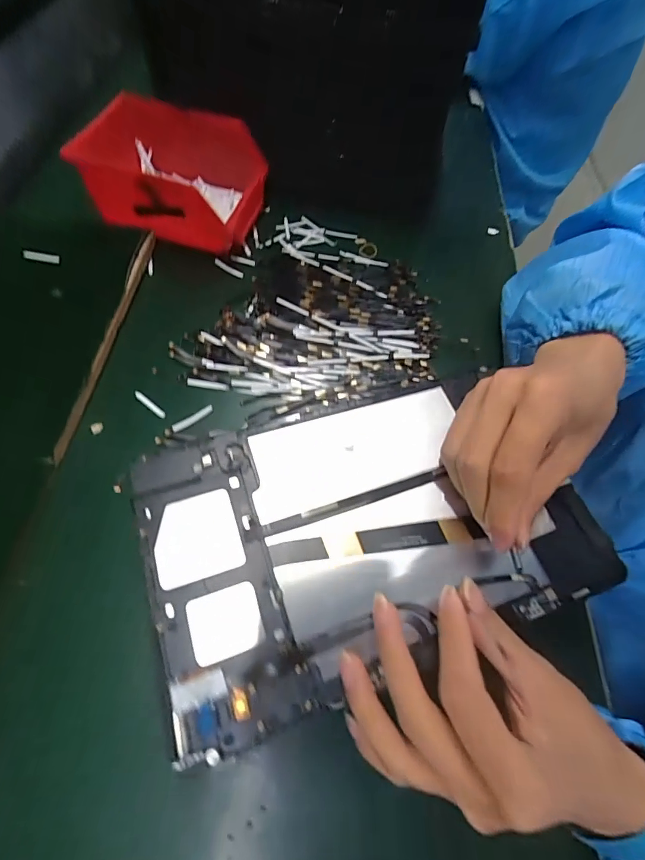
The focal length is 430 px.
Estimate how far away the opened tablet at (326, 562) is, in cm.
23.4
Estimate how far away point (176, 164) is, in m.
0.357
